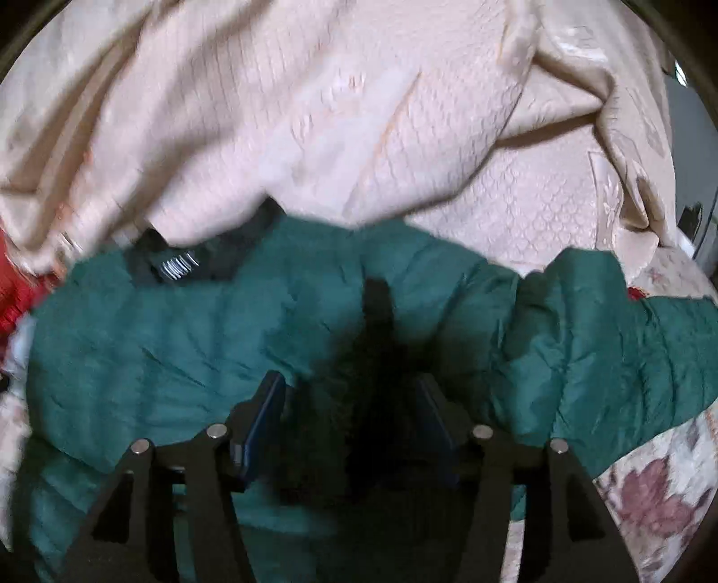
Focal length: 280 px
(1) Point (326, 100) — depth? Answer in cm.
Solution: 21.6
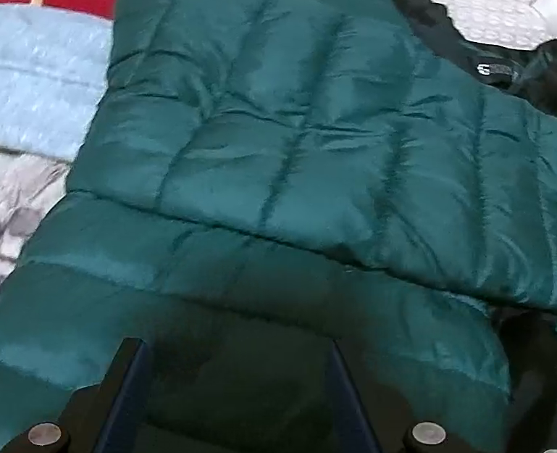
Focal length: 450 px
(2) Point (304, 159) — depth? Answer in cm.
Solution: 20.4
